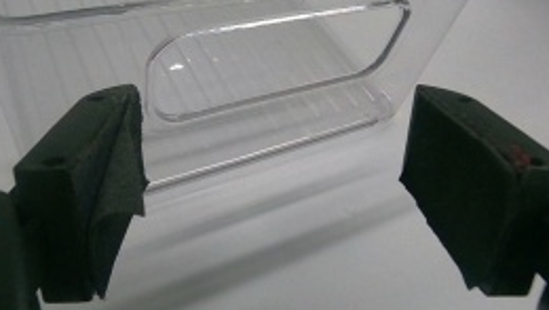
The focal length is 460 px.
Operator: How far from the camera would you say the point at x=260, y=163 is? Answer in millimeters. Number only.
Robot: 174
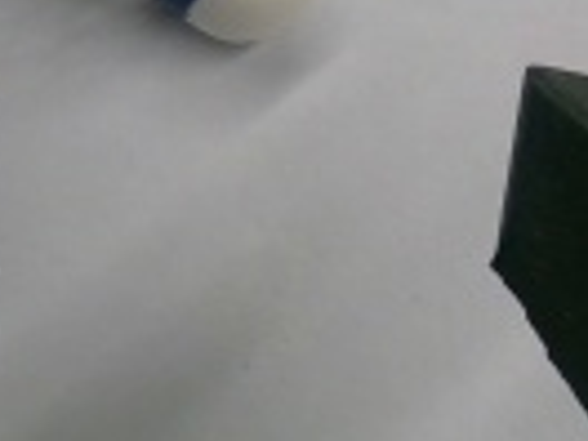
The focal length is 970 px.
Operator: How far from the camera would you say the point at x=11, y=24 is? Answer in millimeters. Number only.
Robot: 162
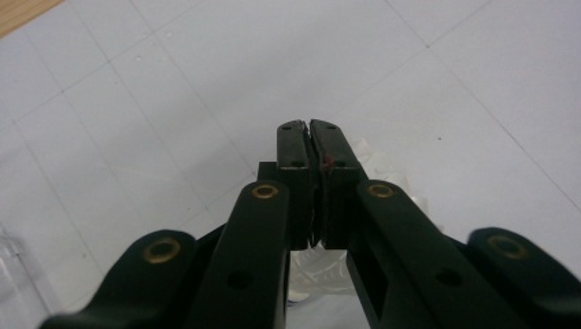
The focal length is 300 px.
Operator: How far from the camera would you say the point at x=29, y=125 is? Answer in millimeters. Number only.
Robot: 161
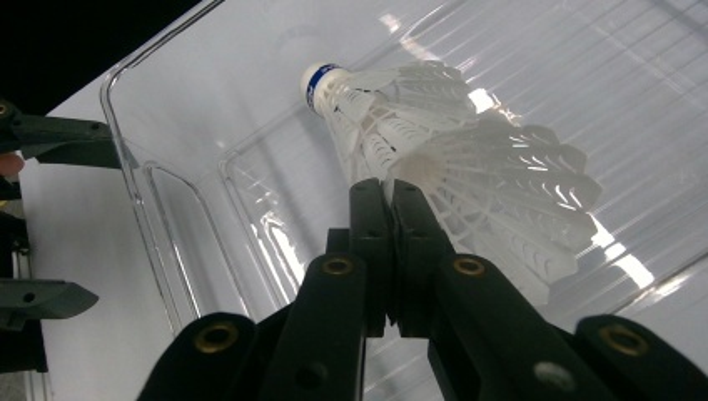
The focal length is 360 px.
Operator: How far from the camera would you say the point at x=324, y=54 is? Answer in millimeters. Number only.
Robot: 213
